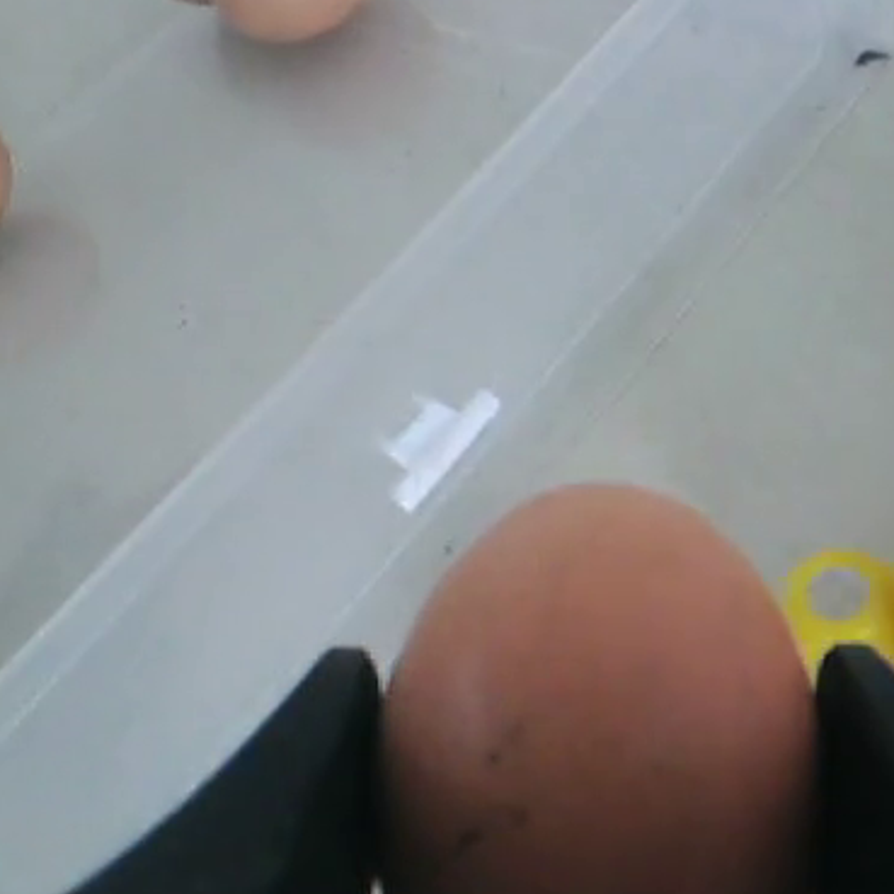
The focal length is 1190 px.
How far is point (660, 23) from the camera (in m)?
0.257
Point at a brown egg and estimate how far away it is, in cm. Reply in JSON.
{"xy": [599, 742], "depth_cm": 9.5}
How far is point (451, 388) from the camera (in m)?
0.251
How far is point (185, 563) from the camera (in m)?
0.207
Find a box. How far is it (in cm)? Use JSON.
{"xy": [149, 451], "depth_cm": 30.4}
